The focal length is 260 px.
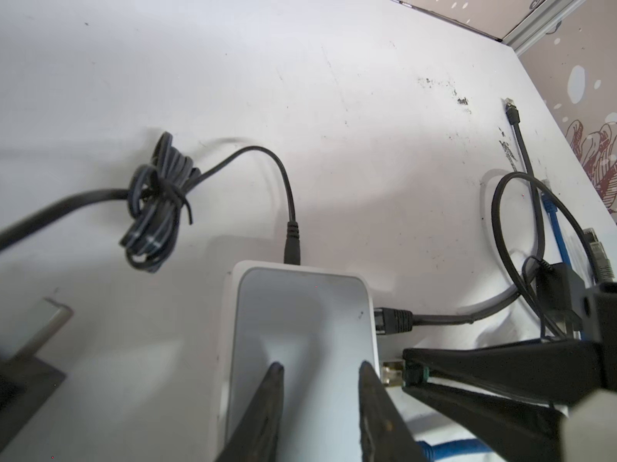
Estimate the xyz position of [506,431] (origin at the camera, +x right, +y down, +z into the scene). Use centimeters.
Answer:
(8.0, 7.5, 10.2)

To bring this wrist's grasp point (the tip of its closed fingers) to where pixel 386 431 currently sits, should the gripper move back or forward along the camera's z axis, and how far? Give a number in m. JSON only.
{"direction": "back", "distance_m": 0.031}

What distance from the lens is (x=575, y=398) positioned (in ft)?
0.291

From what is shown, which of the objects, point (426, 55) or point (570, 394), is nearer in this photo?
point (570, 394)

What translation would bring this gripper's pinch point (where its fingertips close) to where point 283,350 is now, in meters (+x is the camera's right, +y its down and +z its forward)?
(-0.013, -0.004, 0.010)

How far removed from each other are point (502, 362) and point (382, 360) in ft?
0.194

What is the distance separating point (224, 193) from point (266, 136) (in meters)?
0.048

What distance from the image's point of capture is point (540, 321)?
23.2 cm

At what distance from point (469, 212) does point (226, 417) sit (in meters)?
0.245

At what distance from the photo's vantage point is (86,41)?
133 millimetres

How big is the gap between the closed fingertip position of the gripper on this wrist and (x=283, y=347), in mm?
17

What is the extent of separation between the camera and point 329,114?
197 mm

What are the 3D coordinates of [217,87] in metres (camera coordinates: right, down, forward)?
(-0.055, -0.082, 0.158)

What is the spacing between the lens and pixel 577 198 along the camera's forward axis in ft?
1.299

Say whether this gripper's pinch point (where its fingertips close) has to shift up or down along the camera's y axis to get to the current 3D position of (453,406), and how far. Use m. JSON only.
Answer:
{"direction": "down", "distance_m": 0.027}

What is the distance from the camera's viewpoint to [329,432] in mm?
103

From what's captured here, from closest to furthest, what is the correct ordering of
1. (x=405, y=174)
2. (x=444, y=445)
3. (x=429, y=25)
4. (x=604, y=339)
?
1. (x=604, y=339)
2. (x=444, y=445)
3. (x=405, y=174)
4. (x=429, y=25)

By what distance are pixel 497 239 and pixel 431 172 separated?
0.090 meters

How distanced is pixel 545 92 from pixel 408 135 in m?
0.557

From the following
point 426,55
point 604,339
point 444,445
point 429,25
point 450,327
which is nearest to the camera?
point 604,339

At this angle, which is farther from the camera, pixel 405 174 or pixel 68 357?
pixel 405 174

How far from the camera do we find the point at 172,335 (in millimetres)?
109

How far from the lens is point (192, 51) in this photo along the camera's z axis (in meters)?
0.159

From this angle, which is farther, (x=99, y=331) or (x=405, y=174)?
(x=405, y=174)

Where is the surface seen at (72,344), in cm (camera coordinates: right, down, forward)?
(-8.3, 3.7, 9.6)

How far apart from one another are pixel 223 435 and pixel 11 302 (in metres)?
0.083

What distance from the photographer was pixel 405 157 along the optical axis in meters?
0.222
